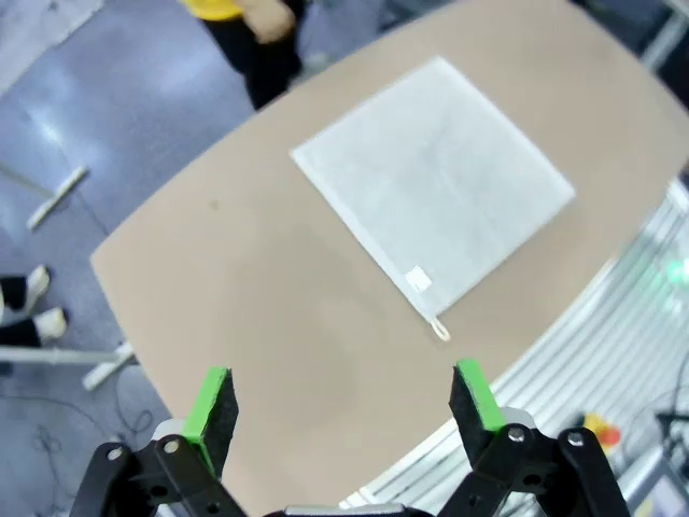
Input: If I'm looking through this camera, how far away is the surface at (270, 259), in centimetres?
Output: about 59.5 cm
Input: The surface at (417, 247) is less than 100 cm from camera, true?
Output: yes
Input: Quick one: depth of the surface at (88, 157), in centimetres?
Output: about 175.0 cm
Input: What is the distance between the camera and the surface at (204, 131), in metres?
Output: about 1.694 m
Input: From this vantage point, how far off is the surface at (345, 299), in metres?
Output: about 0.570 m
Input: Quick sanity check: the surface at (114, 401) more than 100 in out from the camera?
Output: no
